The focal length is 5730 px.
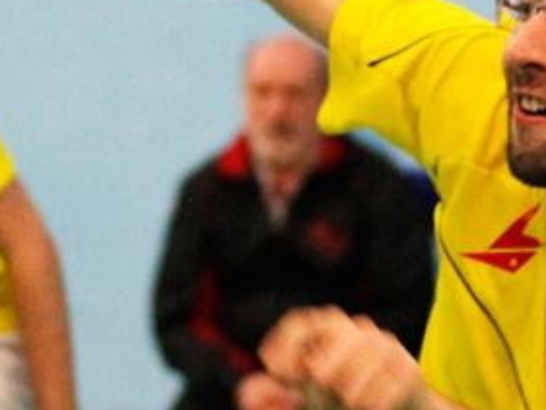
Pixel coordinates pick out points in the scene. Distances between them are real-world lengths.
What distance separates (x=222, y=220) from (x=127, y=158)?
4094mm

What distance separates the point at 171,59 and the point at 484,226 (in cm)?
1213

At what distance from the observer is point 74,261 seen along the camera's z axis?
2010 centimetres

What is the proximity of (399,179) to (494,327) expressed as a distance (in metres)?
8.12

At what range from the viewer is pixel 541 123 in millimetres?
7154

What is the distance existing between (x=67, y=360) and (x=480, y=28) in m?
2.43

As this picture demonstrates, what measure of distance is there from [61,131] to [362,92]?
40.6 ft

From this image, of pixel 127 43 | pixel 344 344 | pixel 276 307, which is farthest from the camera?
pixel 127 43

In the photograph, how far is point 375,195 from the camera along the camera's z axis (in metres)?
15.5

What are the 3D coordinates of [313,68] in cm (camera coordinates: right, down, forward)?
(11, -37, 1541)

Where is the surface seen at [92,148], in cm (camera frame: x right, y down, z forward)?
(-63, -20, 2000)

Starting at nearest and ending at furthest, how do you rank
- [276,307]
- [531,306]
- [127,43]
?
[531,306]
[276,307]
[127,43]

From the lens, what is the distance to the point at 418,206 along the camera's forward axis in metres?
15.6

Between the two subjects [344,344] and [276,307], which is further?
[276,307]

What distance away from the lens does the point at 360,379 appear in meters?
6.09

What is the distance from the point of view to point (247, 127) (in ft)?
51.6

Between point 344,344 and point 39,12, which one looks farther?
point 39,12

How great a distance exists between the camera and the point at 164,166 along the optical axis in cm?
1968

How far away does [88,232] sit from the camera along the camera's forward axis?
20000 millimetres

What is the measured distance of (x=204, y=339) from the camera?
15645mm

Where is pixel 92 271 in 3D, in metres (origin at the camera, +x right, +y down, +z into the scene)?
(-0.63, 0.23, 20.00)

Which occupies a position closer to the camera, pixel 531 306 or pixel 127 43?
pixel 531 306

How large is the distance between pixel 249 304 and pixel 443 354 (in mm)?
7993
